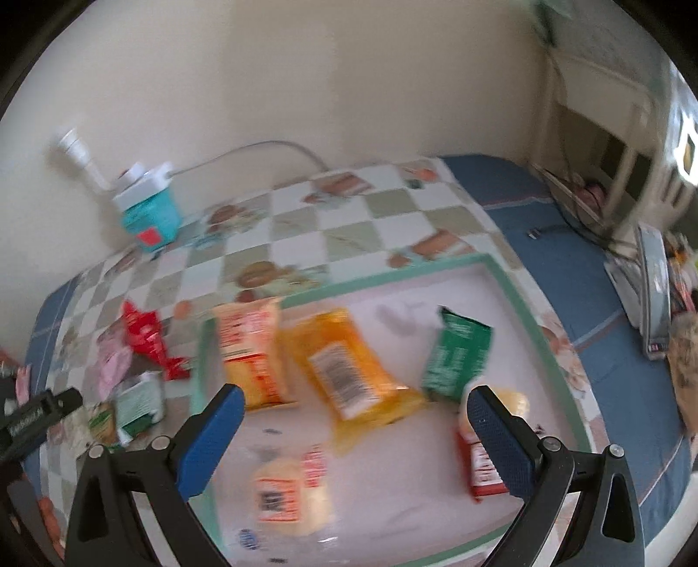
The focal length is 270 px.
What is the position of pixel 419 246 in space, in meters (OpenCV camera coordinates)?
(0.075, -0.070, 0.293)

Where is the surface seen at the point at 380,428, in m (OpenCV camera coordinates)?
(0.020, 0.093, 0.191)

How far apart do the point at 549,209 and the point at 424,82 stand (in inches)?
11.37

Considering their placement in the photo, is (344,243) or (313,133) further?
(313,133)

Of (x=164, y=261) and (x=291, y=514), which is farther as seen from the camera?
(x=164, y=261)

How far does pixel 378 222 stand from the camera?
1.069 ft

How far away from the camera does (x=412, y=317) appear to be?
24.3 centimetres

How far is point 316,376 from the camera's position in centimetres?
17.7

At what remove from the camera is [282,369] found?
0.668ft

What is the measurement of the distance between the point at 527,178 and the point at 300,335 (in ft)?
1.584

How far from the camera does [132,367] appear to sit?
8.40 inches

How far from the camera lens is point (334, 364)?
178 mm

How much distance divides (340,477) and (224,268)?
0.892 ft

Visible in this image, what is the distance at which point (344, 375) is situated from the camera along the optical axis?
172 mm

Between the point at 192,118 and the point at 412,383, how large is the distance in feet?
1.509

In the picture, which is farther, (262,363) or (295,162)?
(295,162)

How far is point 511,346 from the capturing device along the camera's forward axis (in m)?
0.214

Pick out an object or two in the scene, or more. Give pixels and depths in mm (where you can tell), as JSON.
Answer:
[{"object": "orange chip bag", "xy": [253, 349], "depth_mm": 192}, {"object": "green-rimmed tray", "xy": [394, 276], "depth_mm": 244}, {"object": "red-and-white pack", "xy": [482, 469], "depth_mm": 140}, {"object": "yellow packet", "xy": [349, 375], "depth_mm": 171}, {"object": "clear-wrapped bun", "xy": [288, 493]}, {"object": "green wrapper", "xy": [458, 353], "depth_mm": 190}]
